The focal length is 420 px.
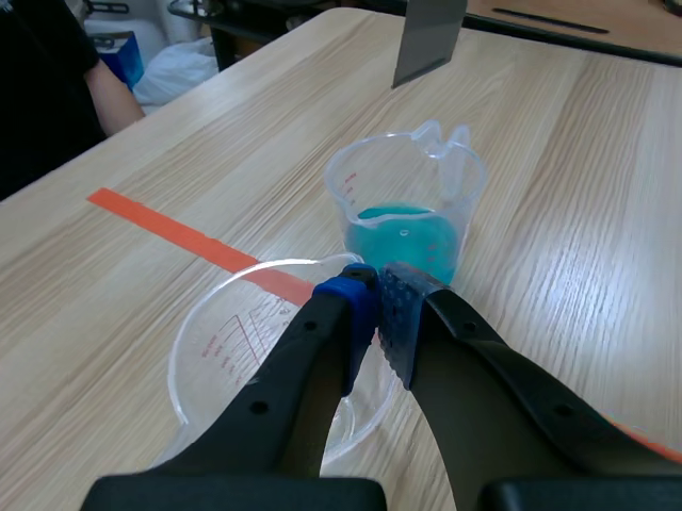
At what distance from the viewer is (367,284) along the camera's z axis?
10.8 cm

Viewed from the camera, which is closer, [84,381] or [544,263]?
[84,381]

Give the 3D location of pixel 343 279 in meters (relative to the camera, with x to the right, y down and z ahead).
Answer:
(0.000, 0.004, 0.105)

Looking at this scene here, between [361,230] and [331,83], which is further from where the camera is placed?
[331,83]

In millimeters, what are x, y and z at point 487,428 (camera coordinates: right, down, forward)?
(25, 29, 72)

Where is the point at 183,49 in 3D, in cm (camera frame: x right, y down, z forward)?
(-72.0, -96.8, 186.6)

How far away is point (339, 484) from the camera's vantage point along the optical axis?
1.67 inches

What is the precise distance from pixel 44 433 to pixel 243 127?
32.9 cm

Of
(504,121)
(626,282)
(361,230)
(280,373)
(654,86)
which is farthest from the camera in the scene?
(654,86)

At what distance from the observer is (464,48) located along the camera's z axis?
1.878ft

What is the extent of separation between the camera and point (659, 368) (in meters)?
0.255

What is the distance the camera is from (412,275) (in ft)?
0.351

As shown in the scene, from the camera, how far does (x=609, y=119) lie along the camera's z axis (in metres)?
0.447

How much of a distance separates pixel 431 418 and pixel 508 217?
288mm

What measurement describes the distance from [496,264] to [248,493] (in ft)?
0.979

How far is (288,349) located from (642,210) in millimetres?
386

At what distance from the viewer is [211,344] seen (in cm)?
19.6

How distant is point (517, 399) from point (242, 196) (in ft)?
1.114

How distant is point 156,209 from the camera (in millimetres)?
363

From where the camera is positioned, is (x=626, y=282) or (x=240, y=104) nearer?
(x=626, y=282)

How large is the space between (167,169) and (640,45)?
0.641 metres

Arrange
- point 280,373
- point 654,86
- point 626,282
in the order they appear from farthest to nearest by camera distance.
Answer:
point 654,86
point 626,282
point 280,373

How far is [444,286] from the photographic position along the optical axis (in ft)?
0.322
